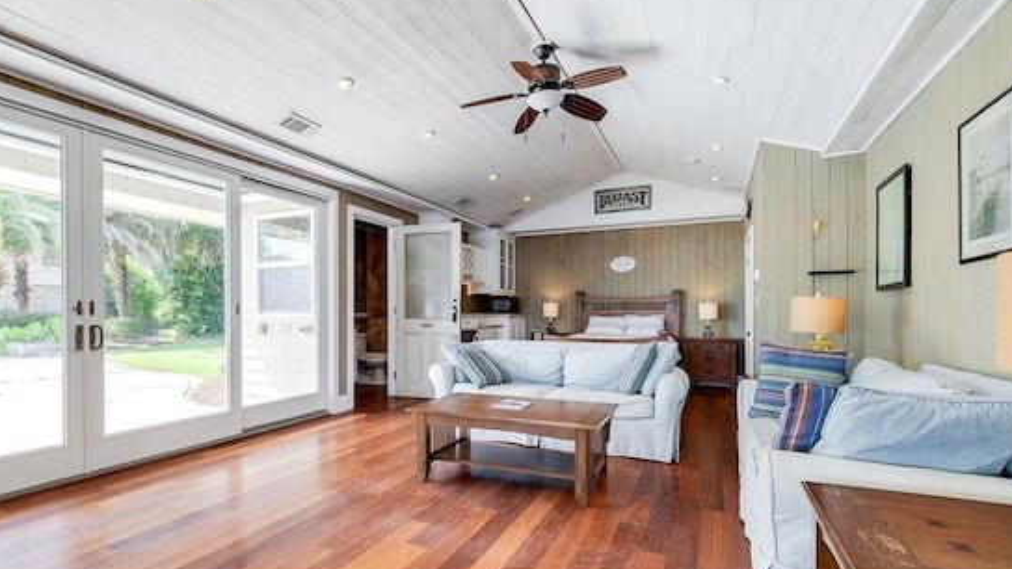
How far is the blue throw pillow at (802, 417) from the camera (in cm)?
183.1
